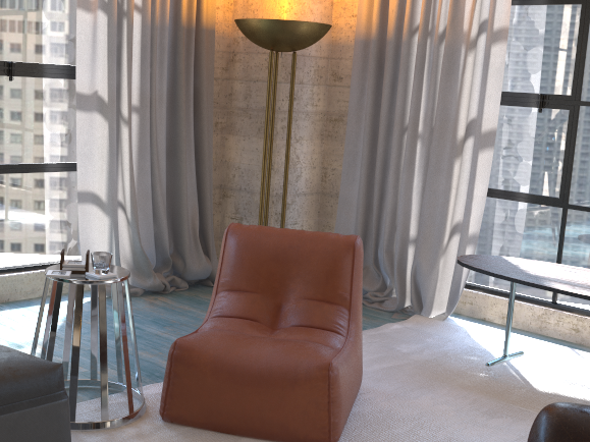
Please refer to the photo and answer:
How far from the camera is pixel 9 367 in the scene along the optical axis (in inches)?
128

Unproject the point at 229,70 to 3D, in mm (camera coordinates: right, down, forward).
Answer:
(-482, -1108, 6645)

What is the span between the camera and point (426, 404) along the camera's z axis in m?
4.26

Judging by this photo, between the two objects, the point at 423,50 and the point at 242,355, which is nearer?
the point at 242,355

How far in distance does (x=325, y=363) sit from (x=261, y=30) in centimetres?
256

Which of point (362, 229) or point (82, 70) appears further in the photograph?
point (362, 229)

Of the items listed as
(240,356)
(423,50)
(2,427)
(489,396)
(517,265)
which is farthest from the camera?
(423,50)

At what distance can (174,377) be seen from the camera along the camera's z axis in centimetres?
375

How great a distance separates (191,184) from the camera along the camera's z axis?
6.19m

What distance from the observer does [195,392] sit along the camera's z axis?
372 centimetres

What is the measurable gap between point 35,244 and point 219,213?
1572 mm

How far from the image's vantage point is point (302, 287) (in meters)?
4.20

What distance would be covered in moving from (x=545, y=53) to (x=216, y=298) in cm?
274

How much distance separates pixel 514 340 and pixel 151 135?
2618 millimetres

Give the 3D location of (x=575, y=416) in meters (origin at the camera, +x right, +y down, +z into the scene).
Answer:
(0.82, 0.57, 2.73)

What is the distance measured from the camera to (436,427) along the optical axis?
3987 millimetres

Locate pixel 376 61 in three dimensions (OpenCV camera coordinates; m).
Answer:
(0.55, -1.08, 6.16)

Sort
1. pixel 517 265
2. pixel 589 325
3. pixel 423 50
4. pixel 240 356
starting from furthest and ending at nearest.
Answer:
pixel 423 50, pixel 589 325, pixel 517 265, pixel 240 356

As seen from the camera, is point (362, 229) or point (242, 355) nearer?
point (242, 355)

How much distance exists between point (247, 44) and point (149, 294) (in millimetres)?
1952

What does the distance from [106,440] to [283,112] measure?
3350 mm

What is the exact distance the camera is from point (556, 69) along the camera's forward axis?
5622 millimetres

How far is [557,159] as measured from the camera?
18.6 ft
